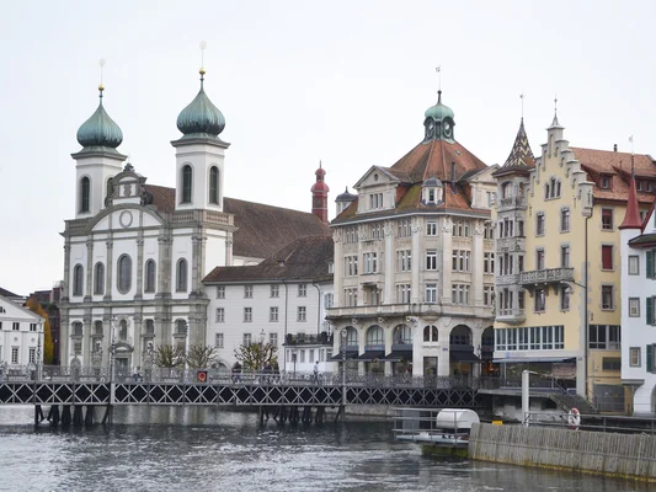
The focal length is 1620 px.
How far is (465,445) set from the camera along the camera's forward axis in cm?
7464

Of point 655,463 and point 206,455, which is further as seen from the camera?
point 206,455

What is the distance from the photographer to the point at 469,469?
6902 centimetres

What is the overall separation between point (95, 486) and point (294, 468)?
11488mm

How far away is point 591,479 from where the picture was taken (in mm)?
63396

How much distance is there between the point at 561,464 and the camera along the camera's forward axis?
66.5m

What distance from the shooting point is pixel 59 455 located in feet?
253

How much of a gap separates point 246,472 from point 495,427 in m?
11.5

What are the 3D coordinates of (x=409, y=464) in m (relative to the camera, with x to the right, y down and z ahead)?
(3.63, 9.76, 72.48)

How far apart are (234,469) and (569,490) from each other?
665 inches

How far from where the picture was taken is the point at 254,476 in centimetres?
6759

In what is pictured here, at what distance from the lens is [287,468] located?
2811 inches

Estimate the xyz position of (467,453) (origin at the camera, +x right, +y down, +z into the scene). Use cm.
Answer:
(640, 954, 7458)

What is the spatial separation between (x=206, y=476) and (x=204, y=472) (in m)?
1.57

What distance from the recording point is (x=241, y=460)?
75656 mm

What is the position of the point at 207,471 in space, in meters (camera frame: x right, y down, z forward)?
(-5.17, 9.68, 69.60)

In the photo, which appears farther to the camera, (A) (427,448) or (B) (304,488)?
(A) (427,448)

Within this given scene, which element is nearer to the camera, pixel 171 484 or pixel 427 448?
pixel 171 484

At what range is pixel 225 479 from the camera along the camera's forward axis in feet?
218

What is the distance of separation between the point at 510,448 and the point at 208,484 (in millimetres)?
13966

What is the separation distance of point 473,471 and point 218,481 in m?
10.8
